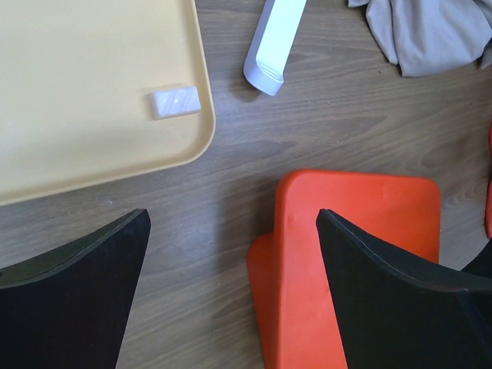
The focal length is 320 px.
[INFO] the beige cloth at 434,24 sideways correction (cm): right 21
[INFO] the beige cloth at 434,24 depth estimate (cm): 35
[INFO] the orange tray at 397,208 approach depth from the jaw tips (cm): 8
